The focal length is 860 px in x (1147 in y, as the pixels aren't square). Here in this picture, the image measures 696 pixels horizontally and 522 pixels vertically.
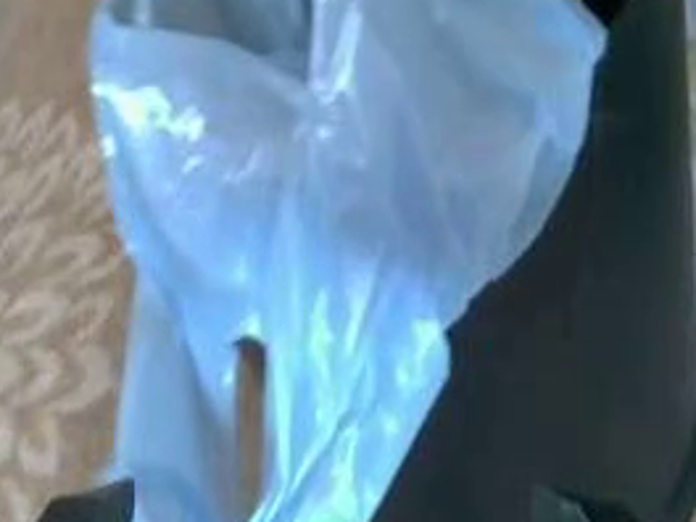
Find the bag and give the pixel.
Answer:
(325, 112)

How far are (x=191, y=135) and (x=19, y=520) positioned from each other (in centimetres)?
38.5

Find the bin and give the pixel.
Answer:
(576, 267)

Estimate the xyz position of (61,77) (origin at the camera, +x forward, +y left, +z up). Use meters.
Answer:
(0.812, 0.278, 0.133)

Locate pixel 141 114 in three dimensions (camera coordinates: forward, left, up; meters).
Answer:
(0.288, 0.071, 0.038)

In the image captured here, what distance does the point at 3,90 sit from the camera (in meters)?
0.84

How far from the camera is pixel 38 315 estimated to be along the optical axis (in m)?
0.67

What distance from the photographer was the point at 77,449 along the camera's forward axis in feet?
1.94

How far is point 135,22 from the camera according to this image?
31.8cm

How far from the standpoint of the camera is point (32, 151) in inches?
30.38

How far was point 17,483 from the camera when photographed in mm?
594

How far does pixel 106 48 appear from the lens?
1.007 feet

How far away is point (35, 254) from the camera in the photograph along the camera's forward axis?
703 millimetres
